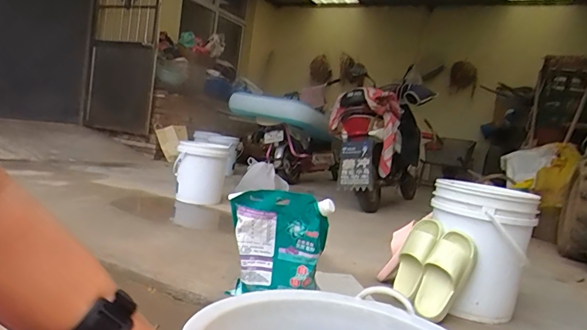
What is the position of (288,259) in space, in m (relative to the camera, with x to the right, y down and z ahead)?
(-0.013, 0.250, 1.127)

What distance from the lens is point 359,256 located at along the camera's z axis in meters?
1.81

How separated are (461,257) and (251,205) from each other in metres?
0.60

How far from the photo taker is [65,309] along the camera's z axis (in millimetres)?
334

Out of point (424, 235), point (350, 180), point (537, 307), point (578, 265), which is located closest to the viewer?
point (424, 235)

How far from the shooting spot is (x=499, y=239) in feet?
4.01

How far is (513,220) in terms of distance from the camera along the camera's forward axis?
121.9cm

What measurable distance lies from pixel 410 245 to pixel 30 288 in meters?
1.16

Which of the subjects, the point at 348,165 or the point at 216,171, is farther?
the point at 348,165

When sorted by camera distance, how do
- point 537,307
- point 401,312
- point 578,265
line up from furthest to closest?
point 578,265 > point 537,307 > point 401,312

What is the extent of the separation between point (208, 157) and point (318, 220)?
4.699 feet

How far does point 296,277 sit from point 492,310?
604mm

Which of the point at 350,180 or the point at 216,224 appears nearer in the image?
the point at 216,224

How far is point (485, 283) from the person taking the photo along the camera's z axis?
4.087ft

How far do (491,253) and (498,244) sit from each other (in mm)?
35

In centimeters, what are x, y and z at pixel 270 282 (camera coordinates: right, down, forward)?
(-6.2, 31.4, 114.7)

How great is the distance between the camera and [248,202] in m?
1.12

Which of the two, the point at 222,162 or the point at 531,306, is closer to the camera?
the point at 531,306

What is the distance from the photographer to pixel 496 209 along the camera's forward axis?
1219mm

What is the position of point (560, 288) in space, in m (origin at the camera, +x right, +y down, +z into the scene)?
(1.118, 0.517, 1.786)

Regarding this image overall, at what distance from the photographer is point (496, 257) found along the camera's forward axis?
4.040 feet

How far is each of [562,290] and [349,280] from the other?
97.4cm

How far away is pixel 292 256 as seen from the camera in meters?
1.12
